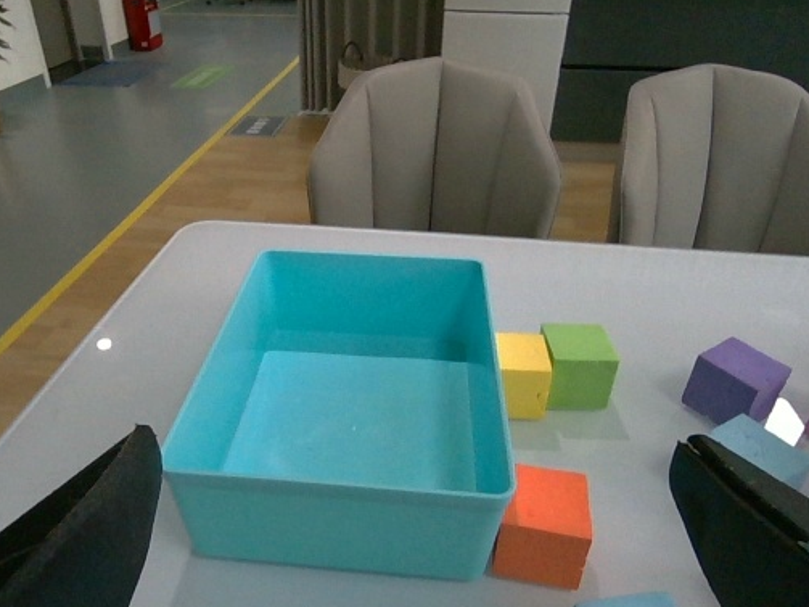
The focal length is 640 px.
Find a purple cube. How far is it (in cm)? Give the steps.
Pixel: (734, 380)
Edges: (714, 421), (753, 349)
Apparent span = √((753 - 714)² + (421 - 349)²) = 82 px
Actual span ≈ 7.7 cm
Depth = focal length · actual span / apparent span = 640 · 7.7 / 82 = 60.1 cm
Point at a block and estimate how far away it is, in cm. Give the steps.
Pixel: (544, 535)
Edges: (536, 581), (557, 471)
Apparent span = √((557 - 536)² + (581 - 471)²) = 112 px
Actual span ≈ 8.0 cm
Depth = focal length · actual span / apparent span = 640 · 8.0 / 112 = 45.7 cm
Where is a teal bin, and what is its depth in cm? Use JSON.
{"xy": [338, 438], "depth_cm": 58.7}
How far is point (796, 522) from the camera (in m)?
0.077
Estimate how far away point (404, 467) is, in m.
0.555
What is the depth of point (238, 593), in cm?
46.0
